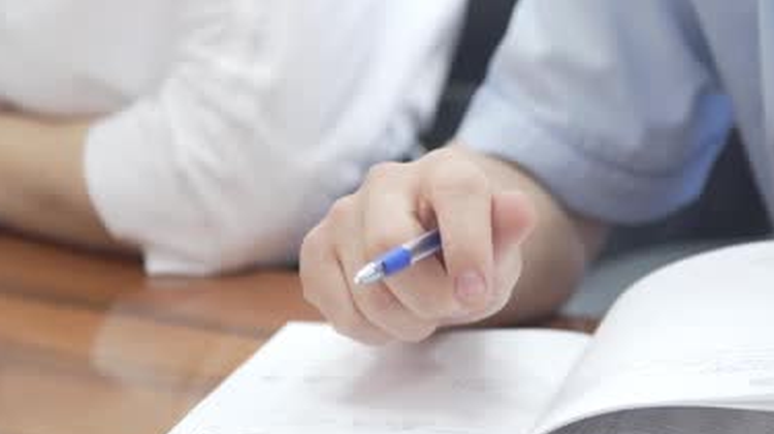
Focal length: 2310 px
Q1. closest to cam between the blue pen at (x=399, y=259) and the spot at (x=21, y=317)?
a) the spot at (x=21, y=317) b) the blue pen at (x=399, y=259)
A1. b

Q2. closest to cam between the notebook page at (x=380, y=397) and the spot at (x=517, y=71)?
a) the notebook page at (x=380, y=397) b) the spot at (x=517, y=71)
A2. a

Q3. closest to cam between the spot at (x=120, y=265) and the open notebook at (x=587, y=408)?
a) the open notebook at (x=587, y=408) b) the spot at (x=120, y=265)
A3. a

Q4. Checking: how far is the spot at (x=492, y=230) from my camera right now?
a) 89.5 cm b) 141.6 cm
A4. a

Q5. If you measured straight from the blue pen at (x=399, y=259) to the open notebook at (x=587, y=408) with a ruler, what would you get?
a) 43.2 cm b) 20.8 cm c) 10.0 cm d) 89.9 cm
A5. c

